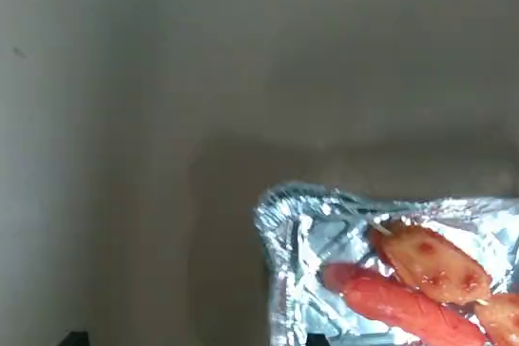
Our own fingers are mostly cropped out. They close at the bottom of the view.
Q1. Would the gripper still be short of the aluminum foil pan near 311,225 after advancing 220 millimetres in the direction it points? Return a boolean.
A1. False

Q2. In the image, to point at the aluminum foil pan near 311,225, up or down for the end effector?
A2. Up, in its own frame.

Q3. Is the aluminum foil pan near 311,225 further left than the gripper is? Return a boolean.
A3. False

